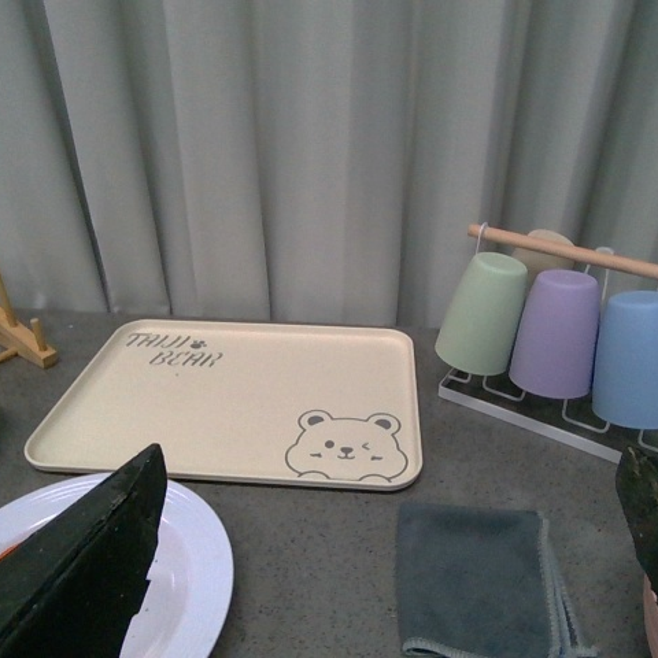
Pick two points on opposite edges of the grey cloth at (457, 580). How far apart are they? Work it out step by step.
Physical span: about 12.1 cm
Opposite edges: (396, 580), (561, 580)
Apparent span = 561 - 396 = 165 px
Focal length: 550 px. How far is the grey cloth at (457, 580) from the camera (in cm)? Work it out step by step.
Depth = focal length * physical span / apparent span = 550 * 12.1 / 165 = 40.3 cm
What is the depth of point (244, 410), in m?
0.59
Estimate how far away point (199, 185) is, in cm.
64.0
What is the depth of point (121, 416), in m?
0.58
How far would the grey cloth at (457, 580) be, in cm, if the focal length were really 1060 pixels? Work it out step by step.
Depth = focal length * physical span / apparent span = 1060 * 12.1 / 165 = 77.7 cm
